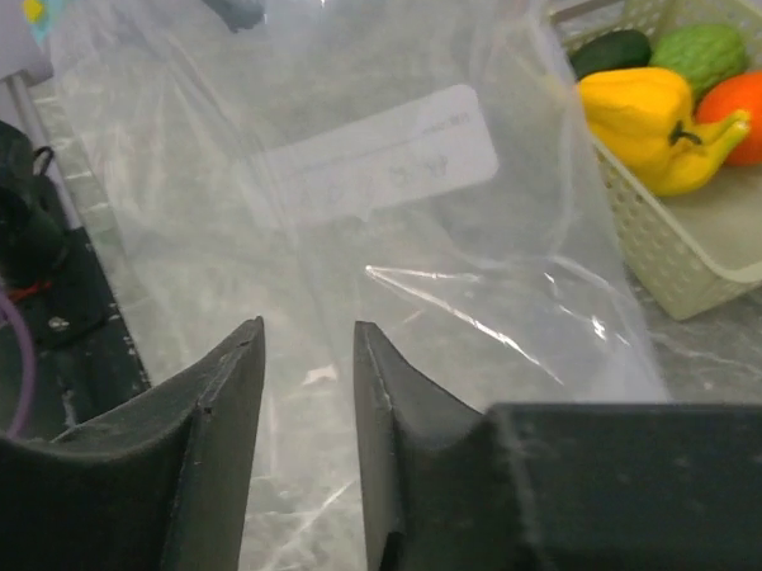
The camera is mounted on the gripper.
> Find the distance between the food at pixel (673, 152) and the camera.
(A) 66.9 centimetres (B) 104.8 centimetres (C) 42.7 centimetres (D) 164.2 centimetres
(C)
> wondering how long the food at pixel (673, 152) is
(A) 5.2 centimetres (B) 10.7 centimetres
(B)
